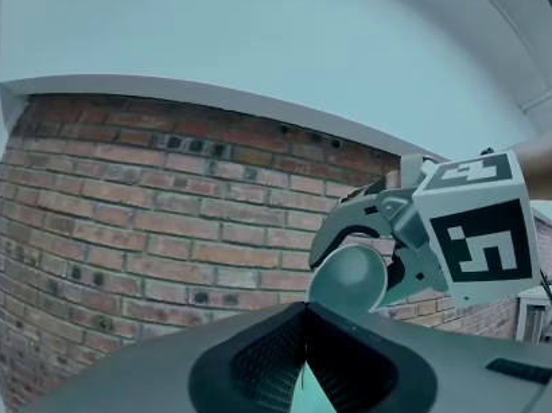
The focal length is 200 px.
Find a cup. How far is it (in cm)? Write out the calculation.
Location: (346, 277)
Edge pixels: (311, 279), (385, 279)
Size in the image = 385 − 311 = 74 px
True size ≈ 6.8 cm
Depth = focal length × true size ÷ size in the image = 200 × 6.8 ÷ 74 = 18.4 cm
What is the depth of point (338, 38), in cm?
63.0
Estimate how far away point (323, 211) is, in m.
0.628
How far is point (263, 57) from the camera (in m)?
0.502
